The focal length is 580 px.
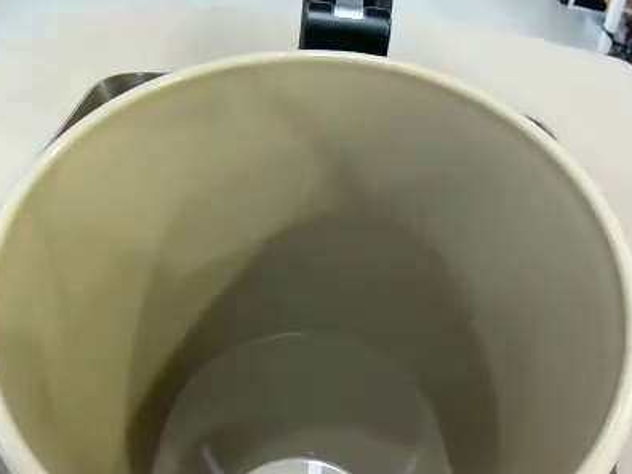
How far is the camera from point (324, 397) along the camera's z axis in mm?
166

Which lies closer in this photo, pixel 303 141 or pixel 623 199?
pixel 303 141

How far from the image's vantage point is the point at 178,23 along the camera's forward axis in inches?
17.98

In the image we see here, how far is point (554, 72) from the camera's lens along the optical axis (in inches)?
16.86

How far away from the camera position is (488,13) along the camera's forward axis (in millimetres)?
2494

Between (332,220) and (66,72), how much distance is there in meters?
0.346

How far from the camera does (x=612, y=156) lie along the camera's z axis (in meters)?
0.354

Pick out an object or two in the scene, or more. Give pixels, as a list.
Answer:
- cup (304, 367)

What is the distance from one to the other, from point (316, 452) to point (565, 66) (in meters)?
0.401

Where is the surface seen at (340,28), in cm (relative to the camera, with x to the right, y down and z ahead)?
(1.0, -8.1, 21.6)

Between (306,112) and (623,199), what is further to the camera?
(623,199)

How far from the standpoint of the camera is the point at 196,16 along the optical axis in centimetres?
46.7

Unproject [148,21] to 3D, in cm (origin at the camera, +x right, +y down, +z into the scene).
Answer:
(-14.1, -18.6, 46.1)

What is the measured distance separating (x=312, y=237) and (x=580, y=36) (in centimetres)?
279.1

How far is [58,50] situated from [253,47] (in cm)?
16.4

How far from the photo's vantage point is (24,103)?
0.375 metres

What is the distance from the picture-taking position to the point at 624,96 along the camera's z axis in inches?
16.35
